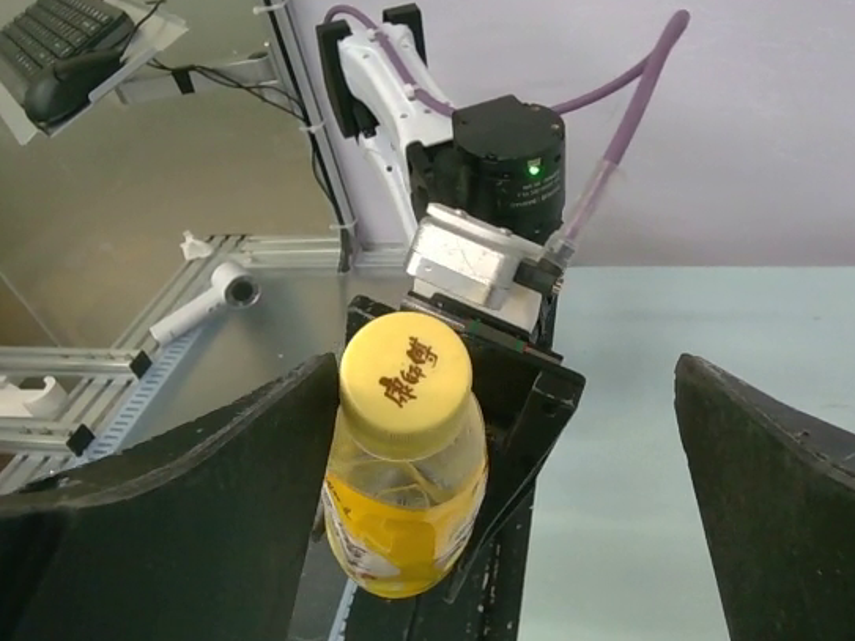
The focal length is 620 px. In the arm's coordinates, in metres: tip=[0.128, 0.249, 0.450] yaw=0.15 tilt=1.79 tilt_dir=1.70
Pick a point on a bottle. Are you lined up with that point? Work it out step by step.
Bottle: at (403, 489)
Spot straight below the gripper: below the image
Gap right in the image ≈ -0.030 m
Gap up in the image ≈ -0.011 m, after correcting for the viewing angle (in raw pixels, the point is above the landing spot)
Image right, in the arm's axes = (cos(yaw), sin(yaw)) = (cos(0.15), sin(0.15)) = (0.989, 0.149)
Image up, in the arm's axes = (-sin(yaw), cos(yaw)) = (-0.149, 0.989)
Move = gap right × image right + gap up × image up = -0.030 × (0.989, 0.149) + (-0.011) × (-0.149, 0.989) = (-0.028, -0.015) m
Target = tip + move = (0.128, 0.249) + (-0.028, -0.015) = (0.100, 0.234) m
Distance to move = √((-0.028)² + (-0.015)²) = 0.032 m
Lined up (within 0.02 m)? 0.032 ≥ 0.02, so no
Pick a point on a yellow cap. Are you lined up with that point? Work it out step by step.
Yellow cap: at (407, 366)
Spot straight below the gripper: below the image
Gap right in the image ≈ -0.022 m
Gap up in the image ≈ -0.007 m, after correcting for the viewing angle (in raw pixels, the point is above the landing spot)
Image right, in the arm's axes = (cos(yaw), sin(yaw)) = (cos(0.15), sin(0.15)) = (0.989, 0.149)
Image up, in the arm's axes = (-sin(yaw), cos(yaw)) = (-0.149, 0.989)
Move = gap right × image right + gap up × image up = -0.022 × (0.989, 0.149) + (-0.007) × (-0.149, 0.989) = (-0.021, -0.010) m
Target = tip + move = (0.128, 0.249) + (-0.021, -0.010) = (0.107, 0.239) m
Distance to move = √((-0.021)² + (-0.010)²) = 0.023 m
Lined up (within 0.02 m)? 0.023 ≥ 0.02, so no
